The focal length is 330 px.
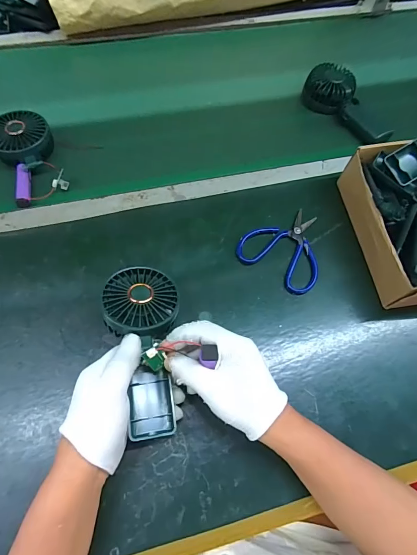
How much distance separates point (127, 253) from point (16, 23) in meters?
0.573

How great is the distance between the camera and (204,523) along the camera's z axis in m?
0.324

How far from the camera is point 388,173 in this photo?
0.428 meters

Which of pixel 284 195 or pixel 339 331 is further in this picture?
pixel 284 195

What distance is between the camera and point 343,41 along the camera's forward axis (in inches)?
27.97

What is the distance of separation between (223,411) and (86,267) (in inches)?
9.89

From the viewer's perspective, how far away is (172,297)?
37.2 centimetres

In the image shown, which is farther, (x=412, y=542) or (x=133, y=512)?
(x=133, y=512)

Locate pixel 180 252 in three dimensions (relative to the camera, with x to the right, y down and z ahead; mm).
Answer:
(-38, -34, 440)

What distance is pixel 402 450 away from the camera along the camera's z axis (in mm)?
360

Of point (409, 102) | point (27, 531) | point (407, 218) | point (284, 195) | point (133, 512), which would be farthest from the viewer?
point (409, 102)

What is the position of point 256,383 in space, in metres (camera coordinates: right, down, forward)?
(0.045, 0.099, 0.307)

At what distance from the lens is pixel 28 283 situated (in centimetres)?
41.2

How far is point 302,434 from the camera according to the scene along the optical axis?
30.2cm

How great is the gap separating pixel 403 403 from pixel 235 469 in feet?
0.675

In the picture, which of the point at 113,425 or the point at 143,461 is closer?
the point at 113,425

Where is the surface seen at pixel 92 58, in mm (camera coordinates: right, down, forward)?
(-215, -408, 607)

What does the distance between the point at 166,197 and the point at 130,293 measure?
0.609ft

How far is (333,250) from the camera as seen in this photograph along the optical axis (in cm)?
45.1

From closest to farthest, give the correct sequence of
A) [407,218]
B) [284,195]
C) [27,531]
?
[27,531] → [407,218] → [284,195]

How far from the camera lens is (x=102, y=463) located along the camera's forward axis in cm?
28.4

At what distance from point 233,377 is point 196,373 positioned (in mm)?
36

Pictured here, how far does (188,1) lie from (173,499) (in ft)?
2.717
